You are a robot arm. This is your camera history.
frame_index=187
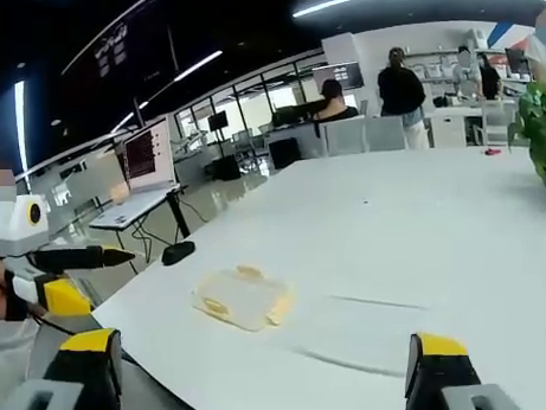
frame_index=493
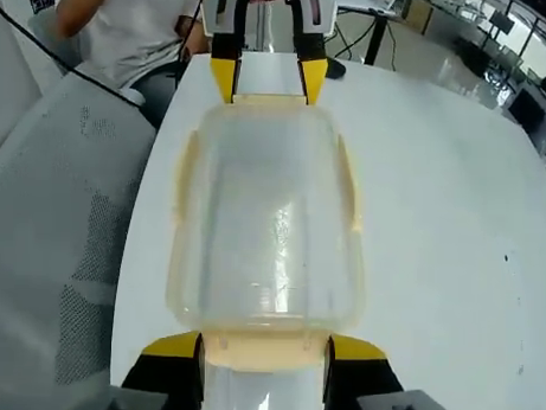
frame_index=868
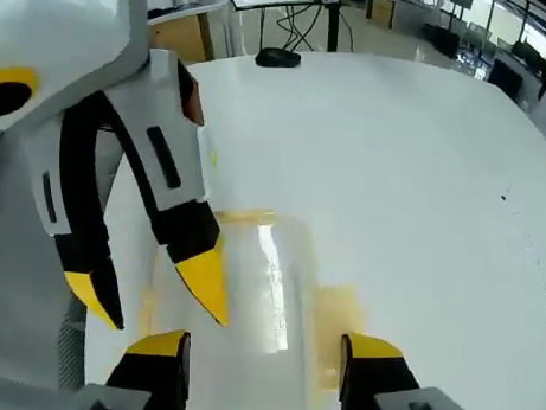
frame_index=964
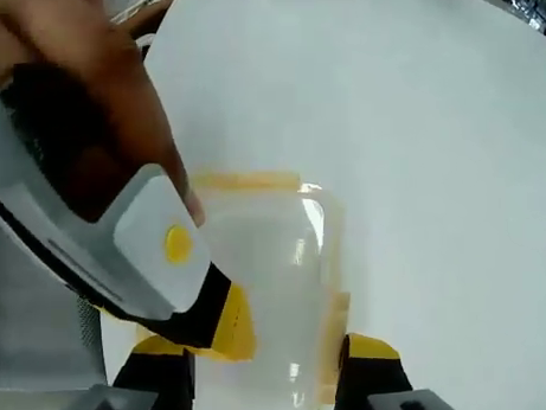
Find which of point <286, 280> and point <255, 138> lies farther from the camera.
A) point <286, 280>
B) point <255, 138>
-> B
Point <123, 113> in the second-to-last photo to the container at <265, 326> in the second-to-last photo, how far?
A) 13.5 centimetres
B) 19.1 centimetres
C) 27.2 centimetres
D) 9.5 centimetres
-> B
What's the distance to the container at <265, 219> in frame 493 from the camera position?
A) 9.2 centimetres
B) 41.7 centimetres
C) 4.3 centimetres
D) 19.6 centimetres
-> D
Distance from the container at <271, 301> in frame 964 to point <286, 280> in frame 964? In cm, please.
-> 2.0 centimetres.
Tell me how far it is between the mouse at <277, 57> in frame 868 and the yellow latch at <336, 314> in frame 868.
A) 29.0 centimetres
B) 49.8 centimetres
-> B
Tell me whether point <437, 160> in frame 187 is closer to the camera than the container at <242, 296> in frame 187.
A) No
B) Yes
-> A
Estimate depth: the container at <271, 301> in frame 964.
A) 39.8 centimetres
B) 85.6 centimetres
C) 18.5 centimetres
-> C
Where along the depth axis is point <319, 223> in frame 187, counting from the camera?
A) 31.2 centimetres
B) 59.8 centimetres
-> B
